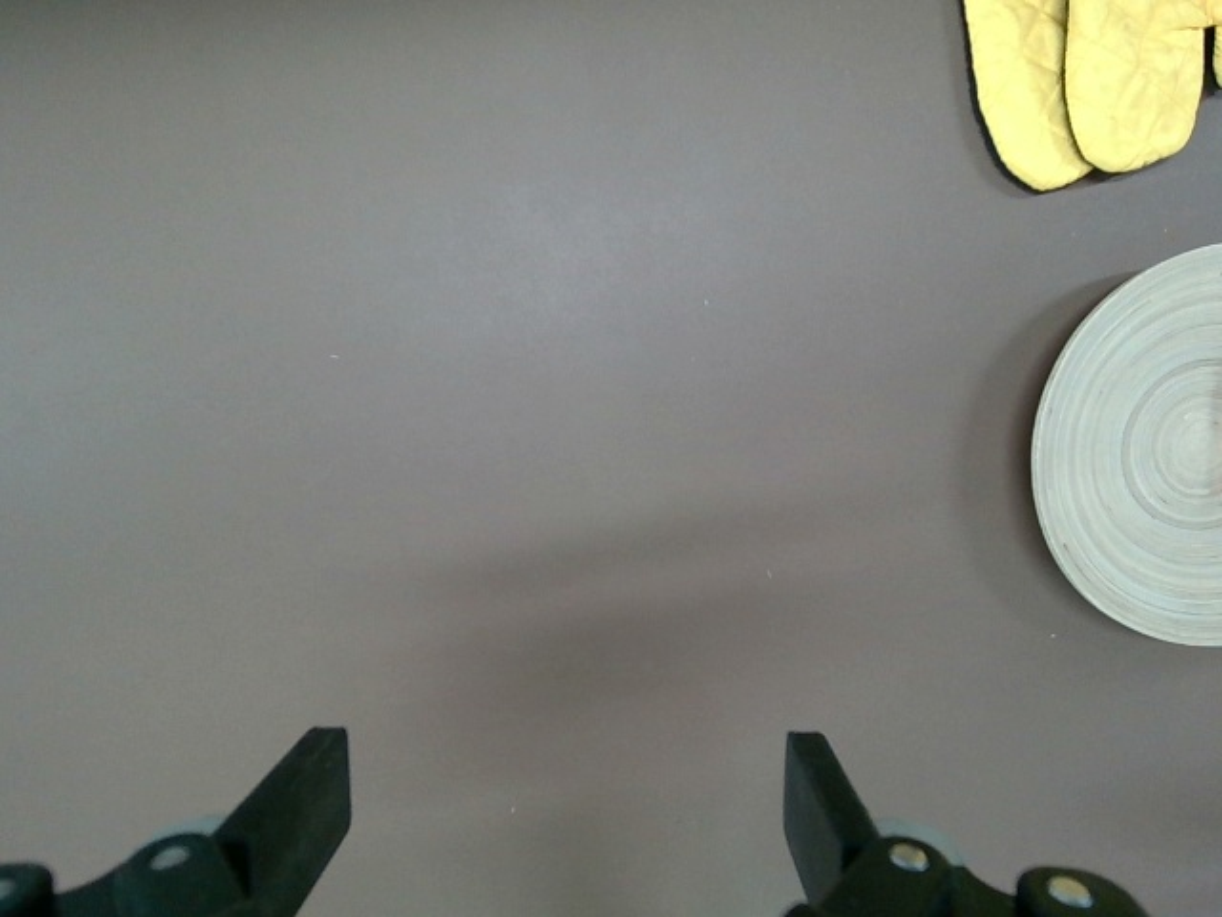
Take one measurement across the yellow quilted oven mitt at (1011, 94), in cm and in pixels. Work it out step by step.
True span ≈ 5.7 cm
Edge pixels: (978, 99), (1062, 87)
Span in pixels = √((1062 - 978)² + (99 - 87)²) = 85 px
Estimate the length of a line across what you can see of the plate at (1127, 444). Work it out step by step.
True span ≈ 25.8 cm
Edge pixels: (1126, 283), (1126, 623)
Span in pixels = 623 - 283 = 340 px
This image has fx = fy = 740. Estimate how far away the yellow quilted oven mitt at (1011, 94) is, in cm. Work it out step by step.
Depth = focal length × true span / span in pixels = 740 × 5.7 / 85 = 49.6 cm
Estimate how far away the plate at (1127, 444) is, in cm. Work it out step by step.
Depth = focal length × true span / span in pixels = 740 × 25.8 / 340 = 56.2 cm
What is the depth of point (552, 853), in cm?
60.2
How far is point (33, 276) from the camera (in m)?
0.54
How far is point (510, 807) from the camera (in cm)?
59.6
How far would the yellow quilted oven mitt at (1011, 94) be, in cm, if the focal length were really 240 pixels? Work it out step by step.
Depth = focal length × true span / span in pixels = 240 × 5.7 / 85 = 16.1 cm
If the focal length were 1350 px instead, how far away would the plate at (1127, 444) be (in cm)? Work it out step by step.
Depth = focal length × true span / span in pixels = 1350 × 25.8 / 340 = 102.4 cm
